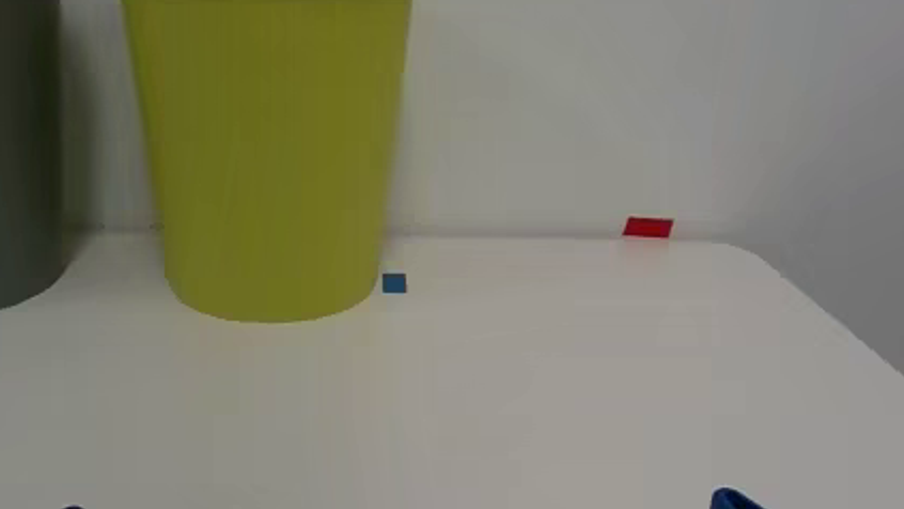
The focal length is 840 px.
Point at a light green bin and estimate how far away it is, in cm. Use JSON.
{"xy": [274, 148], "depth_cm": 52.6}
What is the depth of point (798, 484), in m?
0.439
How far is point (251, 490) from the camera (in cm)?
41.5
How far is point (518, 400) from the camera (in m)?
0.506
